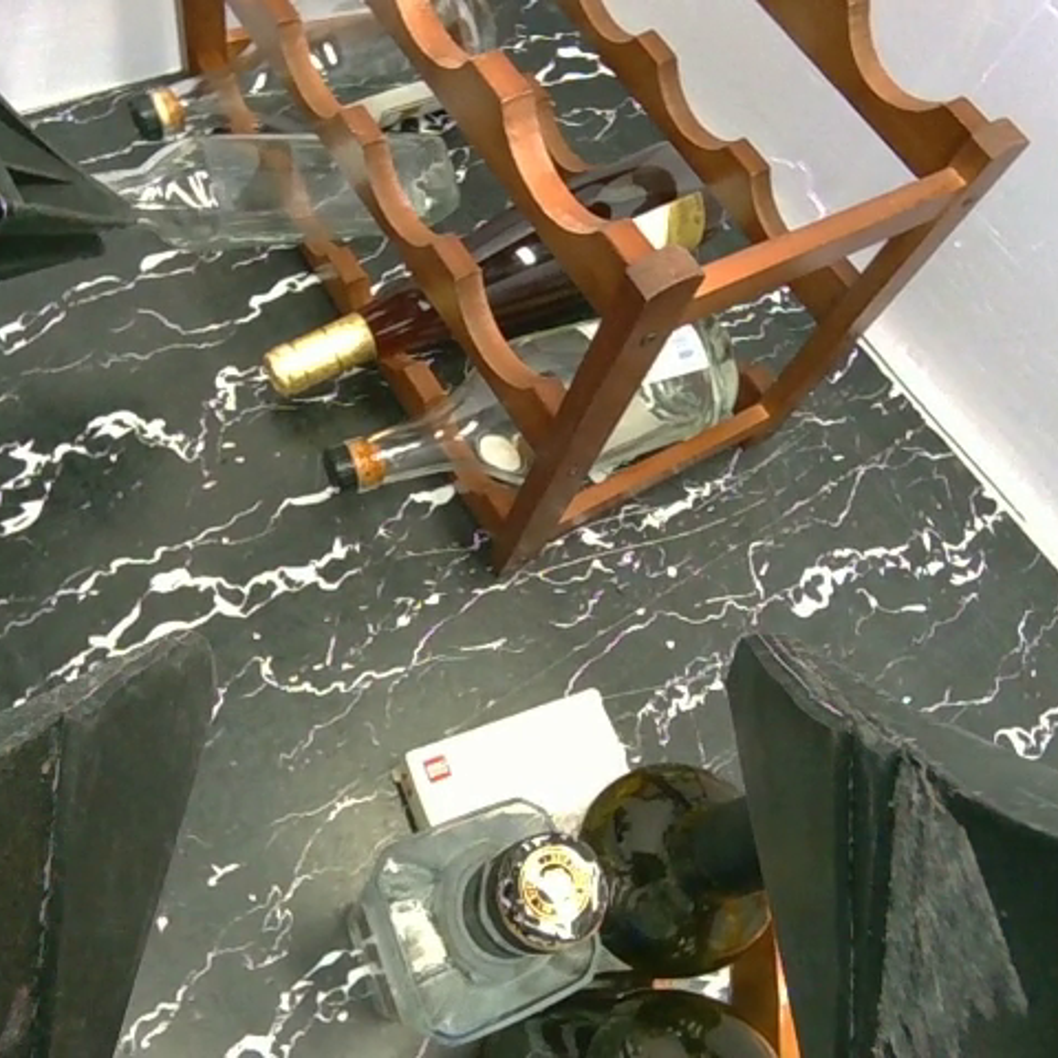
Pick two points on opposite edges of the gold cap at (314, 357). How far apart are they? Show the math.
Physical size: about 6.7 cm
Edges: (268, 378), (371, 333)
Apparent size = sqrt((371 - 268)^2 + (378 - 333)^2) = 112 px
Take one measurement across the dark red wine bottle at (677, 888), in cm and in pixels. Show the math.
Physical size: about 7.1 cm
Edges: (652, 766), (696, 976)
Apparent size = sqrt((696 - 652)^2 + (976 - 766)^2) = 215 px
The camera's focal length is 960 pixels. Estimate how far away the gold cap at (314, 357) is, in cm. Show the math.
Depth = focal length * physical size / apparent size = 960 * 6.7 / 112 = 57.4 cm
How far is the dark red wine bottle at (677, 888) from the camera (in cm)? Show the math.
Depth = focal length * physical size / apparent size = 960 * 7.1 / 215 = 31.7 cm
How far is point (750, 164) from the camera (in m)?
0.56
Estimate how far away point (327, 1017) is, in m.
0.46
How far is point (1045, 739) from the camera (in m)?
0.62
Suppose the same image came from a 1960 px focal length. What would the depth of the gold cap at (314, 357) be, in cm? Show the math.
Depth = focal length * physical size / apparent size = 1960 * 6.7 / 112 = 117.2 cm
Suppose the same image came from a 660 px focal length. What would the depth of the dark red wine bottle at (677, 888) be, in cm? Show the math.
Depth = focal length * physical size / apparent size = 660 * 7.1 / 215 = 21.8 cm
